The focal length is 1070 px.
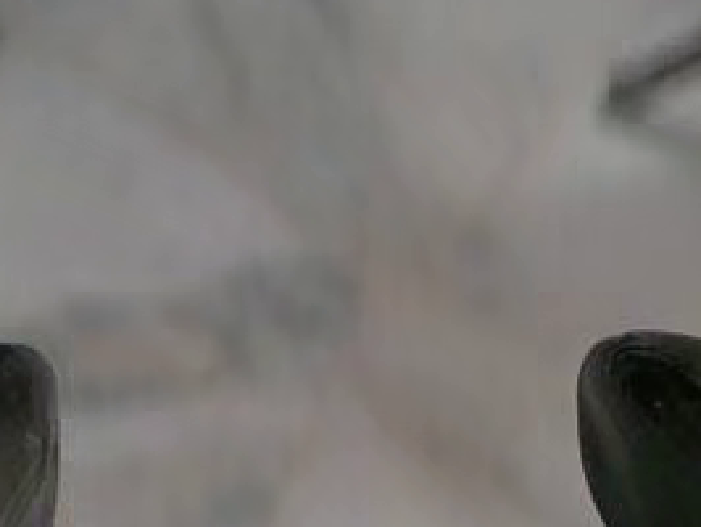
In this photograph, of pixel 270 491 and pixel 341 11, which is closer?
pixel 270 491

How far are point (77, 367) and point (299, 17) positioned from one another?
31.9 centimetres

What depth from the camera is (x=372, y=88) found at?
80.7 centimetres

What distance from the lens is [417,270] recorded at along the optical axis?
29.08 inches

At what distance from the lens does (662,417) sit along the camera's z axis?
0.088 m

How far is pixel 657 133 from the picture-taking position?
2.719ft

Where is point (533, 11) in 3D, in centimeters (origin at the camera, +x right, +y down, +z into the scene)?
(13.3, -18.8, 84.5)

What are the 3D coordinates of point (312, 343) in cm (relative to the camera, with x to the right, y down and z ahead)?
(-2.7, 5.2, 70.8)

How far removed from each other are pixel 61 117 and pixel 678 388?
2.495ft

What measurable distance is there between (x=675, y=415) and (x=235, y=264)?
657mm

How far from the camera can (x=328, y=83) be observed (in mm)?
806

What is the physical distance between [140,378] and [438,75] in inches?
12.41

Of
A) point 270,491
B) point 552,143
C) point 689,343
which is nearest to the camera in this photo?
point 689,343

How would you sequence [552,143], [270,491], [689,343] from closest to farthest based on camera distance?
[689,343] < [270,491] < [552,143]

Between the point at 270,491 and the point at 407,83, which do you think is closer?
the point at 270,491

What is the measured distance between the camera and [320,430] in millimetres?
684

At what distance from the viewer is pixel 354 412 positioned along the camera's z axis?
69.0 cm

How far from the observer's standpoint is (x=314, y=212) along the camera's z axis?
756 mm

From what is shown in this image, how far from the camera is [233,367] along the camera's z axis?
700mm

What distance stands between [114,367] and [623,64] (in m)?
0.437

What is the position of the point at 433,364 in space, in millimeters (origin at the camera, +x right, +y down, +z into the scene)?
(51, 65, 708)

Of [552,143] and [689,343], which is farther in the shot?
[552,143]

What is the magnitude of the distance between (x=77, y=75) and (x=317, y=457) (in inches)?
13.84
